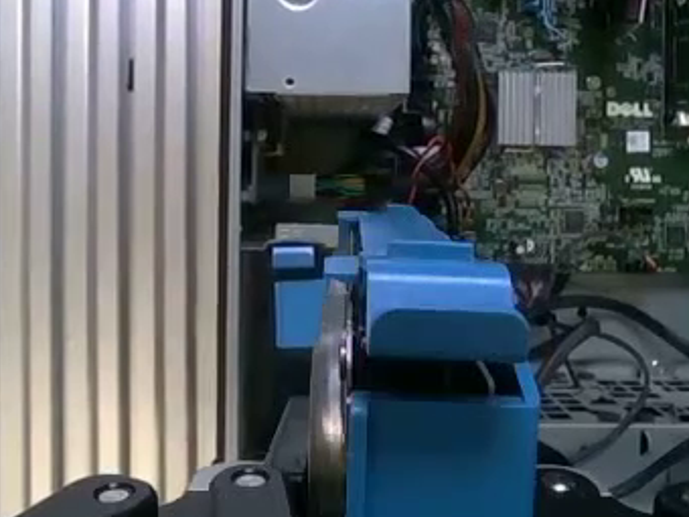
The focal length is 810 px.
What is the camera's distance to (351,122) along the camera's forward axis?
41.4cm

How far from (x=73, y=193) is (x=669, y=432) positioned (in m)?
0.342

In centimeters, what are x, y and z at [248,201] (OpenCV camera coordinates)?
(-3.9, -2.3, 32.3)

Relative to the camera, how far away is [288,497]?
0.364 ft

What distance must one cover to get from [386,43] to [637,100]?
8.47 inches

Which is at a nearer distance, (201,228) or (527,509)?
(527,509)

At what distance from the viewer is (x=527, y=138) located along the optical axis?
44.8 cm

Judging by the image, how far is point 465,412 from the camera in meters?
0.102

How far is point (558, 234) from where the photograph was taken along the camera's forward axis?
1.506 ft

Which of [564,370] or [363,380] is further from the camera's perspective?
[564,370]

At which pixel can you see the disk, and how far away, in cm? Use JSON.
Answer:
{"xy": [434, 469], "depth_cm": 10.3}

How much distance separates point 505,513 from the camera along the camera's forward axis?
103 millimetres

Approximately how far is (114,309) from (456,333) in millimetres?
400

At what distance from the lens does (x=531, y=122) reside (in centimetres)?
44.7

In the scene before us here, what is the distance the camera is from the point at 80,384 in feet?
1.558

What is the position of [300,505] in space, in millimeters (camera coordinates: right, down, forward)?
(-6, 35, 117)

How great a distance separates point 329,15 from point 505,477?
0.230 metres

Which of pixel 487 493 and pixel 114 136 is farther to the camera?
pixel 114 136
